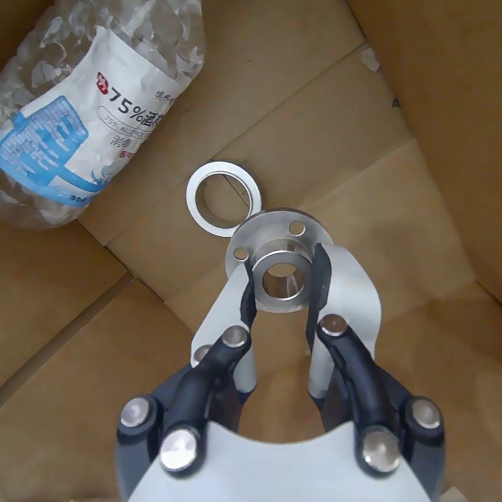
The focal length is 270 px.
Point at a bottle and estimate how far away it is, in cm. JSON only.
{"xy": [87, 86], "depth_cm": 11.7}
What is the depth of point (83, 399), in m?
0.150
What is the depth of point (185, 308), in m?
0.235
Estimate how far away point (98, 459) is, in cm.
14.0
